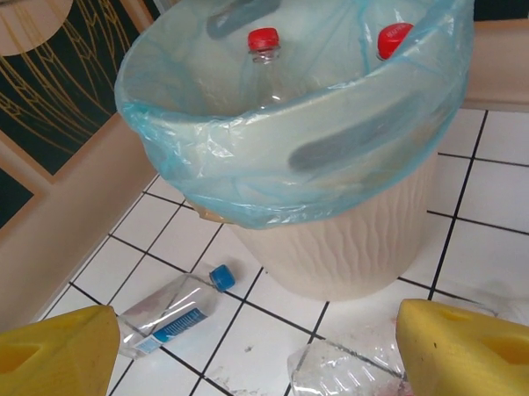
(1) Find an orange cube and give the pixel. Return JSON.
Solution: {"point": null}
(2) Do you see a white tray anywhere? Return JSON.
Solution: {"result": false}
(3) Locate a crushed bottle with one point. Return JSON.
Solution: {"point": [344, 370]}
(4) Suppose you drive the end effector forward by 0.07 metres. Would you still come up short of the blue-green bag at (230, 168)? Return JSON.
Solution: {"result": true}
